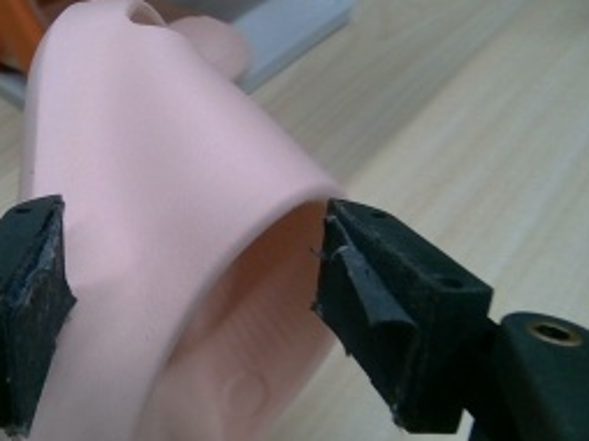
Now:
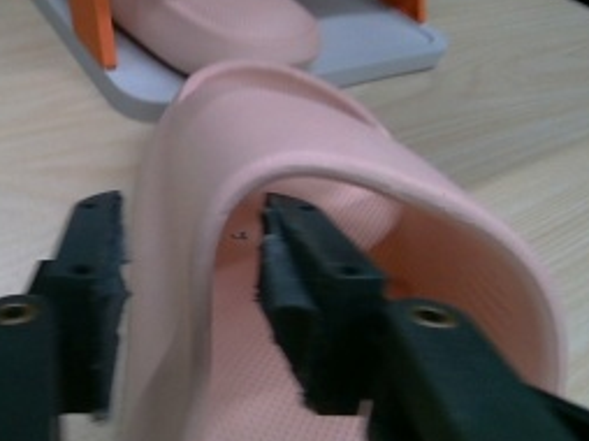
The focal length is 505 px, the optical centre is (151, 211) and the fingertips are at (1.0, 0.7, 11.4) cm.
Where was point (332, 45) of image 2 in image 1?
[257, 40]
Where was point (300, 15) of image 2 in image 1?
[222, 29]
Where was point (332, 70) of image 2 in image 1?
[266, 63]
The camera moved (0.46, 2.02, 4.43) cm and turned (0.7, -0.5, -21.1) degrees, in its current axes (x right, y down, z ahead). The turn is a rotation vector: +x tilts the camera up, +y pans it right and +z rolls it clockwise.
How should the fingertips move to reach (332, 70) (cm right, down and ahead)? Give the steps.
Same point in image 1: (266, 63)
Lens distortion: small
With the camera's turn undone = (266, 63) rotated by (-0.7, 0.5, 21.1) degrees = (315, 121)
Disparity in y = 121 - 70 = 51 px
Pixels from centre = 121 - 211 = -90 px
Depth = (focal length * move down - pixels from centre * move ahead) / disparity = (505 * 2.02 - (-90) * 4.43) / 51 = (1020.1 - (-398.7)) / 51 = 1418.8 / 51 = 27.8 cm
Right of the camera = (x - centre x) * depth / focal length = (332 - 151) * 27.8 / 505 = 10.0 cm
Down from the camera = (y - centre y) * depth / focal length = (70 - 211) * 27.8 / 505 = -7.8 cm
From the fingertips = (right, down, depth) - fingertips = (10.0, -7.8, 27.8) - (1.0, 0.7, 11.4) = (9.0, -8.5, 16.4) cm
Between the fingers? no
